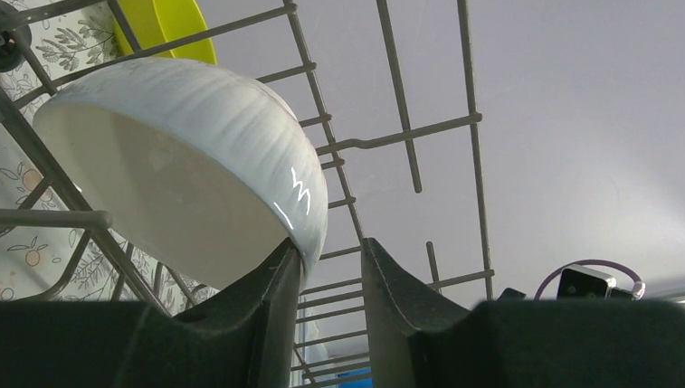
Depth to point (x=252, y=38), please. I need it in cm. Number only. 48.2
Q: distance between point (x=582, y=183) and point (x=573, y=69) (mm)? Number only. 200
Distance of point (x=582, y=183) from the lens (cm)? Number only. 64.1
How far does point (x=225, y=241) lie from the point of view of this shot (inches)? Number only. 6.9
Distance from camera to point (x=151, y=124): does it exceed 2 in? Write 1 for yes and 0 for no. 1
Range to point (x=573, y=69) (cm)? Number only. 53.9
